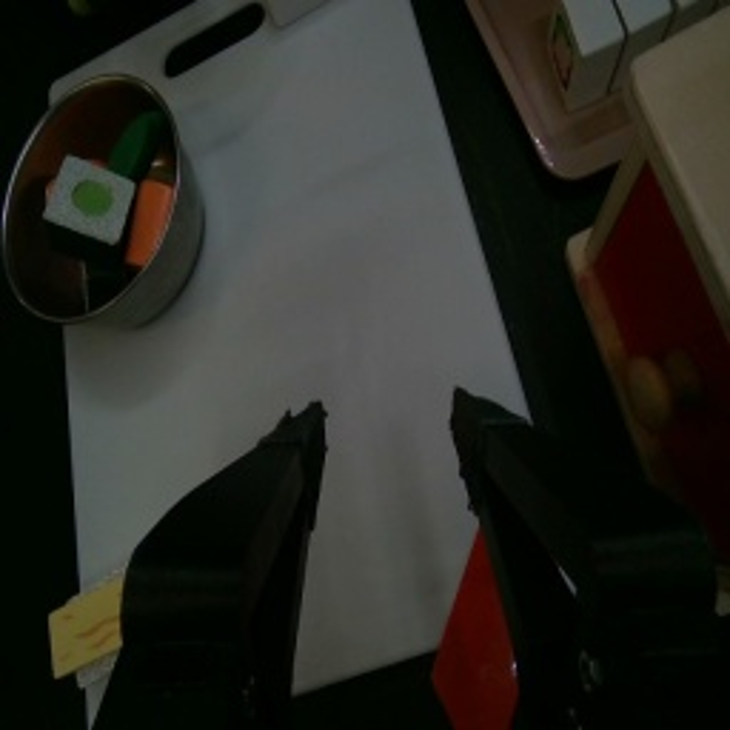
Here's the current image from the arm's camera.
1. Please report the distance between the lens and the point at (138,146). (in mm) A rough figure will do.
266 mm
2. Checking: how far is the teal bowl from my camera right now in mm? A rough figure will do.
no teal bowl visible
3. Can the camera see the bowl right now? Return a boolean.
true
